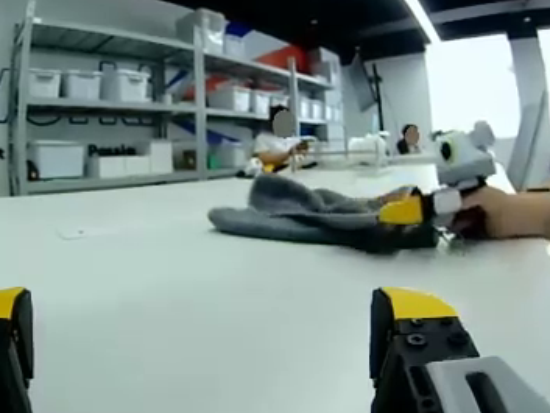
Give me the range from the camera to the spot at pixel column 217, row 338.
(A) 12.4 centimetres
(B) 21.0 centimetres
(B) 21.0 centimetres
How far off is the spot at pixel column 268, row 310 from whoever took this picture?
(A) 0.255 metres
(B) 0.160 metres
(A) 0.255 metres
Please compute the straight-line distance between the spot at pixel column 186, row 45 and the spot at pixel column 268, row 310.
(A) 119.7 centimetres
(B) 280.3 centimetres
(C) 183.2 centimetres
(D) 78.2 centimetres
(B) 280.3 centimetres
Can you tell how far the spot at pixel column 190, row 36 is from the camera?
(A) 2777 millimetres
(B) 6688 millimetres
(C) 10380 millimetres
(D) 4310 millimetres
(A) 2777 millimetres
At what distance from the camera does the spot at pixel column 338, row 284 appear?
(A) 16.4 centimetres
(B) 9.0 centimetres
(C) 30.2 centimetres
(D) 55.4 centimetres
(C) 30.2 centimetres
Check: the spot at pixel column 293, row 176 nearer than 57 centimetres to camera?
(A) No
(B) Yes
(A) No
